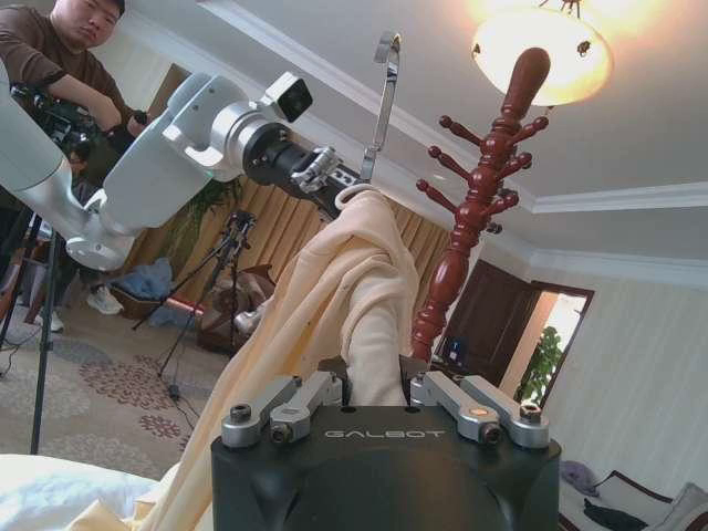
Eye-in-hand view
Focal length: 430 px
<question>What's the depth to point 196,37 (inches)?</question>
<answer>149.6</answer>
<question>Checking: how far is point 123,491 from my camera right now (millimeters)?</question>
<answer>667</answer>
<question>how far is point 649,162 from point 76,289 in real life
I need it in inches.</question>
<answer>157.5</answer>
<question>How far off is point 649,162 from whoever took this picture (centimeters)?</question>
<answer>277.8</answer>
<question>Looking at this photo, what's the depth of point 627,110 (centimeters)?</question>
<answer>239.8</answer>
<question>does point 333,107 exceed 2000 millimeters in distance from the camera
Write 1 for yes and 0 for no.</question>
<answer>1</answer>
